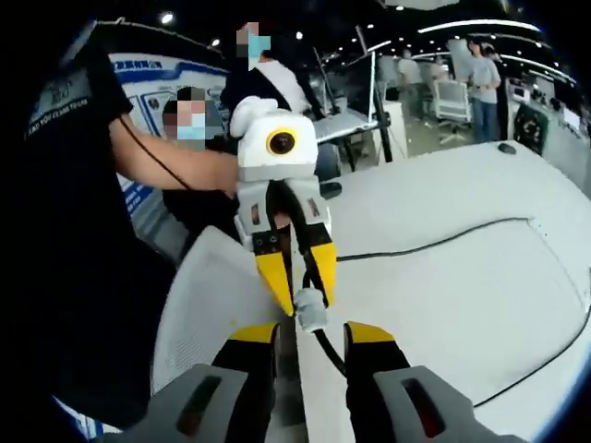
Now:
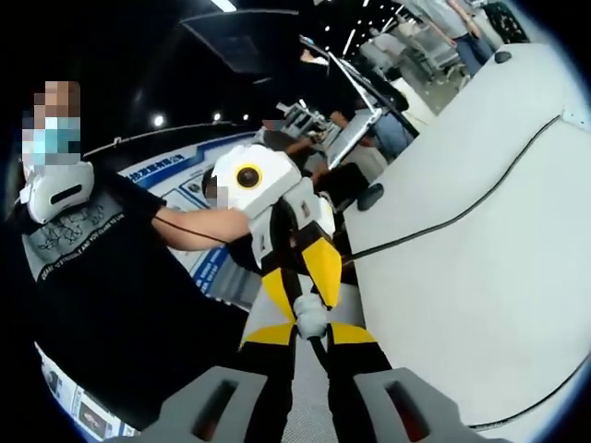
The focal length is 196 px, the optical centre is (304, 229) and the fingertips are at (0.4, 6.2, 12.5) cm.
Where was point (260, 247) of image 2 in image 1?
[252, 219]
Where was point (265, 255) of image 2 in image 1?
[260, 231]
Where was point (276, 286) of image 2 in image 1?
[275, 271]
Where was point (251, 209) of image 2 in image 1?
[249, 173]
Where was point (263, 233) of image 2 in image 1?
[256, 204]
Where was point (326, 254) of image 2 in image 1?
[333, 259]
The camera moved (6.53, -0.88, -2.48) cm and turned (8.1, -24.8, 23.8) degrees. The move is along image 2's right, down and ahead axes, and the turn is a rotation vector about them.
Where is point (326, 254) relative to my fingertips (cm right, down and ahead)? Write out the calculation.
In image 1: (333, 259)
Lens distortion: small
With the camera's turn undone = (333, 259) rotated by (-8.1, 24.8, -23.8) degrees = (452, 259)
Disparity in x = 452 − 326 = 126 px
Pixels from centre = 452 − 304 = 148 px
Depth = (focal length × move right − pixels from centre × move ahead) ÷ disparity = (196 × 6.53 − 148 × (-2.48)) ÷ 126 = (1279.88 − (-367.04)) ÷ 126 = 1646.92 ÷ 126 = 13.1 cm
Right of the camera = (x − centre x) × depth ÷ focal length = (326 − 304) × 13.1 ÷ 196 = 1.5 cm
Down from the camera = (y − centre y) × depth ÷ focal length = (254 − 229) × 13.1 ÷ 196 = 1.7 cm
Offset = (right, down, depth) − fingertips = (1.5, 1.7, 13.1) − (0.4, 6.2, 12.5) = (1.1, -4.5, 0.6) cm
Between the fingers? no
